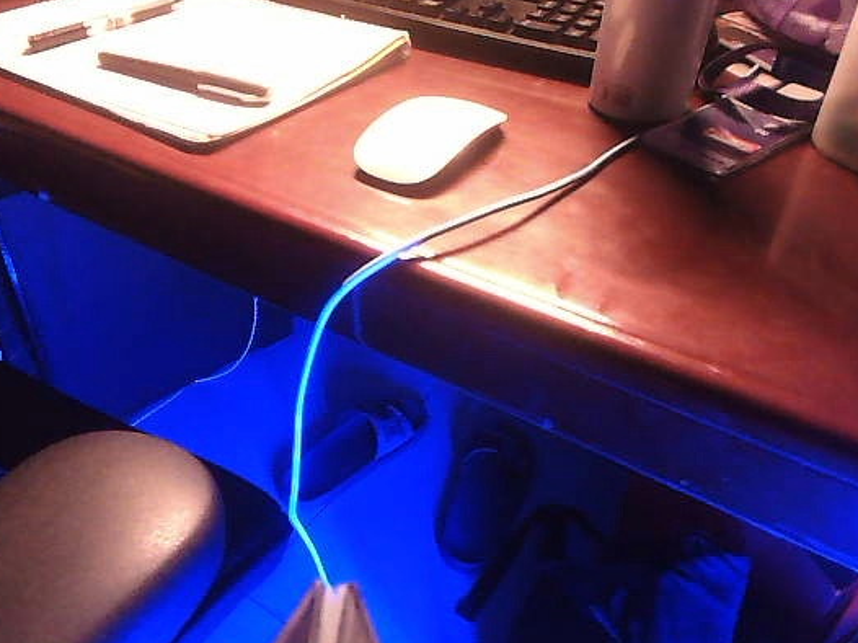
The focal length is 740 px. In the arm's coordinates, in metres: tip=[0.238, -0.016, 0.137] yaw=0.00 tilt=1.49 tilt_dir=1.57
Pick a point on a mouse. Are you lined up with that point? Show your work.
Mouse: pixel (429, 141)
Spot straight below the gripper: below the picture
Offset right in the picture ≈ 0.017 m
Offset up in the picture ≈ 0.345 m
Picture right, in the arm's axes = (cos(yaw), sin(yaw)) = (cos(0.00), sin(0.00)) = (1.000, 0.000)
Picture up, in the arm's axes = (-sin(yaw), cos(yaw)) = (0.000, 1.000)
Move = offset right × picture right + offset up × picture up = 0.017 × (1.000, 0.000) + 0.345 × (0.000, 1.000) = (0.017, 0.345) m
New position = tip + move = (0.238, -0.016) + (0.017, 0.345) = (0.255, 0.329) m
Length of the move = √(0.017² + 0.345²) = 0.345 m
Lined up (within 0.02 m)? 0.345 ≥ 0.02, so no
